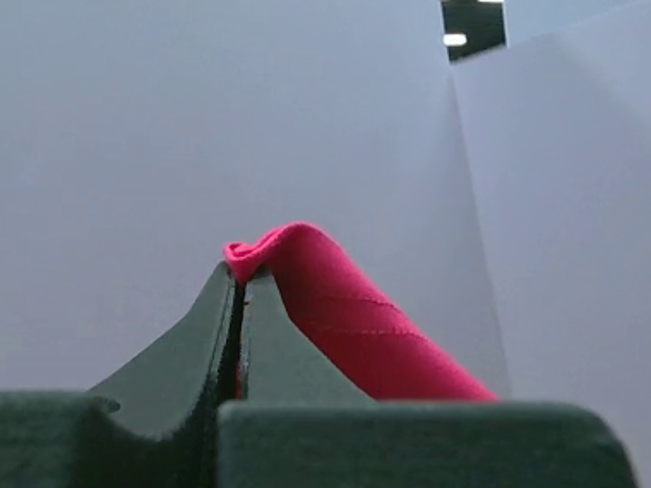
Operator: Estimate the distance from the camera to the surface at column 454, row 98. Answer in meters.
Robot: That's 1.122m.
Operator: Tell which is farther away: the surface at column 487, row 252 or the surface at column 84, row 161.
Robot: The surface at column 487, row 252 is further away.
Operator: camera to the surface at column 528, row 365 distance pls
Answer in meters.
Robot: Depth: 1.144m.
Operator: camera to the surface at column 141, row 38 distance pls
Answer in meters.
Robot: Around 0.817m.
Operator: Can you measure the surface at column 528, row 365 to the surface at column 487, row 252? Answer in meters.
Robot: That's roughly 0.195m.
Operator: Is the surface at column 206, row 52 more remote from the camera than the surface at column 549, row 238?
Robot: nope
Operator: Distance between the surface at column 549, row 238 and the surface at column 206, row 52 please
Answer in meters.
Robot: About 0.594m.
